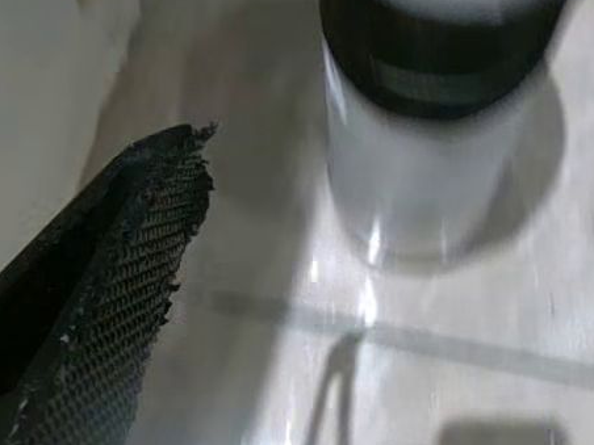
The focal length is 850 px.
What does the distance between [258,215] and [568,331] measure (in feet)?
0.411

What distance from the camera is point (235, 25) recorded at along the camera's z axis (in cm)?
35.5

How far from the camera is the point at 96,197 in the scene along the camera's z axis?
0.345 ft

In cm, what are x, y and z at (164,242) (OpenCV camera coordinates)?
(-1.6, 0.2, 11.2)

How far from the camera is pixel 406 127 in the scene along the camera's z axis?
216mm

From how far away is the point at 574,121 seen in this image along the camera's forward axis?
331 mm

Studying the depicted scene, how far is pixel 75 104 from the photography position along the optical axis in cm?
32.9

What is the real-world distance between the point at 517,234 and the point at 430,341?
0.178ft

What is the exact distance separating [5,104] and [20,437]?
0.229 metres

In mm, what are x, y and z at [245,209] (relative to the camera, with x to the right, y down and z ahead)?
(-18, -5, 330)

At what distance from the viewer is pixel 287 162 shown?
335 millimetres

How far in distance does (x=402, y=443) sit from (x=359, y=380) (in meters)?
0.027

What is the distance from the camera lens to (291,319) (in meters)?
0.316

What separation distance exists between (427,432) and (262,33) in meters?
0.173

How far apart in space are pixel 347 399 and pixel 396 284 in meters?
0.046

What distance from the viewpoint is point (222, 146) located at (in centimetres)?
33.9

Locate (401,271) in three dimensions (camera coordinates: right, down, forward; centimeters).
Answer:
(4.0, 1.8, 31.8)

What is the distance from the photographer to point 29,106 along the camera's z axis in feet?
0.986
